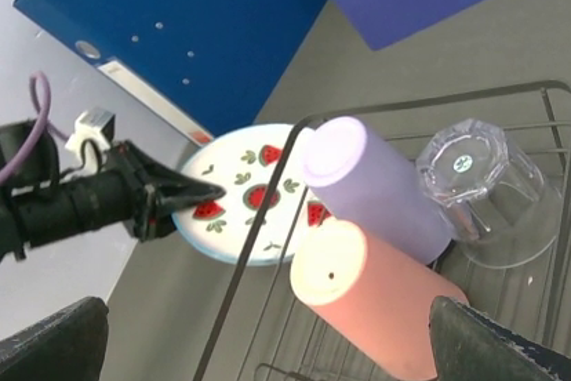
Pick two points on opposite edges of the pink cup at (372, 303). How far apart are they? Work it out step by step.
Real span: about 6.8 cm
Opposite edges: (350, 340), (404, 253)
Span in the image = sqrt((404 - 350)^2 + (340 - 253)^2) = 102 px
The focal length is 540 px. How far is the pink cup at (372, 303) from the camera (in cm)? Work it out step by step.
Depth = focal length * real span / span in the image = 540 * 6.8 / 102 = 36.0 cm
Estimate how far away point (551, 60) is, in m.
0.49
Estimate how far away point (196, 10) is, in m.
0.68
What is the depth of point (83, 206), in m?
0.53
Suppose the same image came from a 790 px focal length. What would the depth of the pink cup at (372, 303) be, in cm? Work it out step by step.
Depth = focal length * real span / span in the image = 790 * 6.8 / 102 = 52.7 cm
